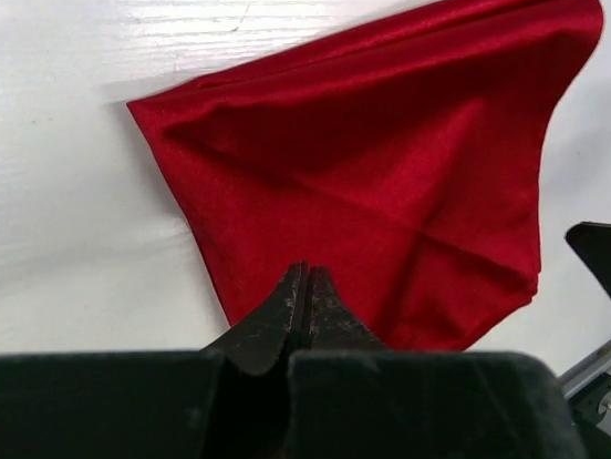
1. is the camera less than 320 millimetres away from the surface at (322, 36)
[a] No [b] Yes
b
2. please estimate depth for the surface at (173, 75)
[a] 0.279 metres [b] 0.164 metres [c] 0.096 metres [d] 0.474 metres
b
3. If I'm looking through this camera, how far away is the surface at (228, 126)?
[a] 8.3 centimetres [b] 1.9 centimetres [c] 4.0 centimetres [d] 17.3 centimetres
d
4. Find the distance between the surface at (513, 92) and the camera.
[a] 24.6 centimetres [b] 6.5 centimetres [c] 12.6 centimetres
a
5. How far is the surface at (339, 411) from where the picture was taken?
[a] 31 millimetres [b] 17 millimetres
a
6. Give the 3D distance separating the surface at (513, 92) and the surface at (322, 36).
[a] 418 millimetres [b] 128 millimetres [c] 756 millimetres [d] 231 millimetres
b
